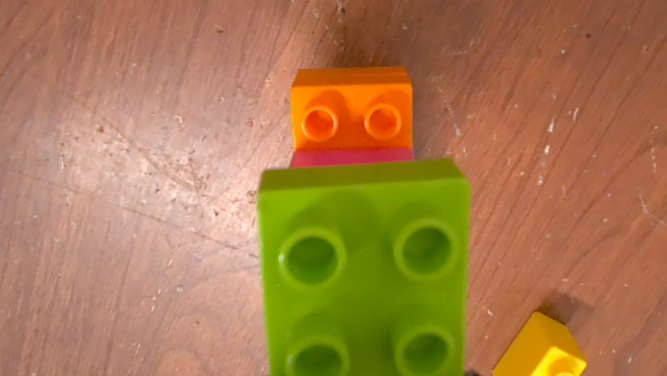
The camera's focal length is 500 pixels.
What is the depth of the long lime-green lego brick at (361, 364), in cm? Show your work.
Physical span: about 3.1 cm
Edges: (270, 370), (464, 359)
Span in pixels = sqrt((464 - 270)^2 + (370 - 359)^2) = 194 px
Distance = focal length * physical span / span in pixels = 500 * 3.1 / 194 = 8.0 cm
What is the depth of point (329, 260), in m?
0.075
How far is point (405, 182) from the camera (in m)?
0.074
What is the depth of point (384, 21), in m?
0.163
